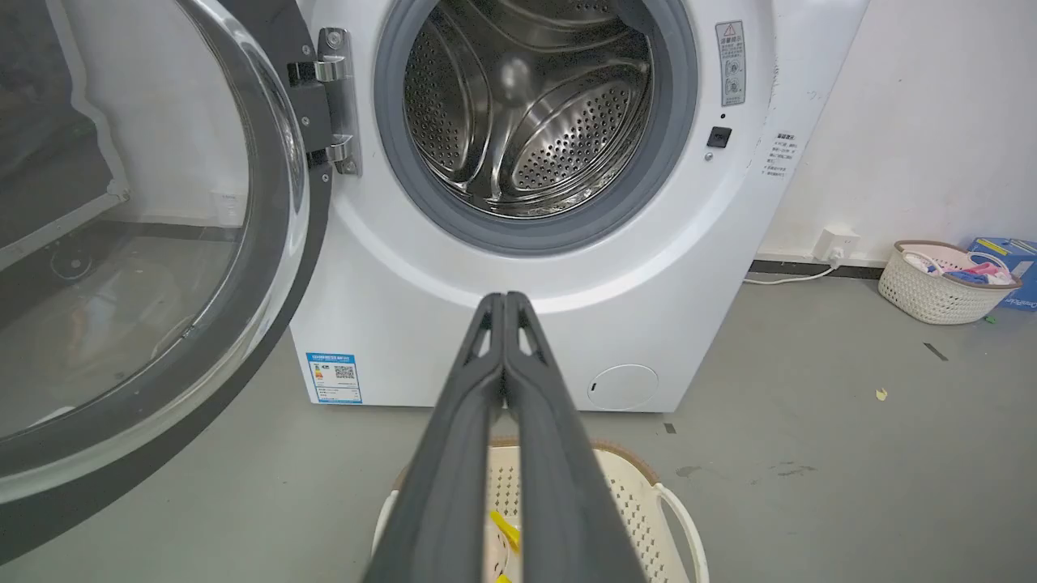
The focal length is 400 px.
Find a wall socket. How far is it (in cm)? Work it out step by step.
Position in the image: (837, 237)
Edges: (828, 262), (845, 227)
Apparent size = √((845 − 828)² + (262 − 227)²) = 39 px
Real size ≈ 10.9 cm
Depth = focal length × real size / apparent size = 400 × 10.9 / 39 = 111.8 cm
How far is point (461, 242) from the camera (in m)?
0.493
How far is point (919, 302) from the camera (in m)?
1.019
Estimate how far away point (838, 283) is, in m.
1.158
